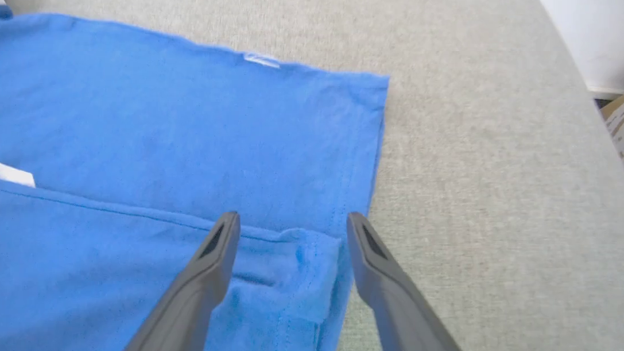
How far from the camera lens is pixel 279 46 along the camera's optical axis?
0.21 meters

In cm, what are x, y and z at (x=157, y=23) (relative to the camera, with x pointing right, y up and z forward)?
(-11.8, 11.6, 20.9)

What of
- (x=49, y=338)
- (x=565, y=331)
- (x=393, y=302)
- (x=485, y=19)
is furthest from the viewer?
(x=485, y=19)

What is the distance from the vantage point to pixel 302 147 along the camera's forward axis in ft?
0.58

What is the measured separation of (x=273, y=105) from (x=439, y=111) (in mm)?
116

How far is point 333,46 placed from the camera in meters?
0.22

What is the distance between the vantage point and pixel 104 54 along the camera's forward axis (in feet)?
0.61

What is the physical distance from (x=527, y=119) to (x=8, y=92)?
36.2 cm

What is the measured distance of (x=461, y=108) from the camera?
21.1 centimetres

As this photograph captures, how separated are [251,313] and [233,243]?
5.8cm

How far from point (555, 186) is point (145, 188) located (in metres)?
0.26

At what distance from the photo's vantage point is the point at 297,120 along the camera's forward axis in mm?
184

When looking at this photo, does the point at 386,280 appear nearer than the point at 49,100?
Yes

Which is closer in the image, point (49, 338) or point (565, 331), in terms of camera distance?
point (49, 338)

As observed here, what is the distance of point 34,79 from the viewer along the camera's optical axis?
0.17 metres

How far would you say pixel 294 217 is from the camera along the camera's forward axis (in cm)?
16.0

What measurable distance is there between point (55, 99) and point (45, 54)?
0.148ft

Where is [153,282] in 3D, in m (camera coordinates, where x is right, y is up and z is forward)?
(-0.080, -0.054, 0.136)

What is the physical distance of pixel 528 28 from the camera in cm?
27.4

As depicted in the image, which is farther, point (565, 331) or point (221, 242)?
point (565, 331)

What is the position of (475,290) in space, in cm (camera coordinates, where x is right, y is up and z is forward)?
(9.2, -6.5, 16.2)

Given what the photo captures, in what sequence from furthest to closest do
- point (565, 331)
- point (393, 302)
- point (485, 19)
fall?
1. point (485, 19)
2. point (565, 331)
3. point (393, 302)

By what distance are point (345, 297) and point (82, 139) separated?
177mm
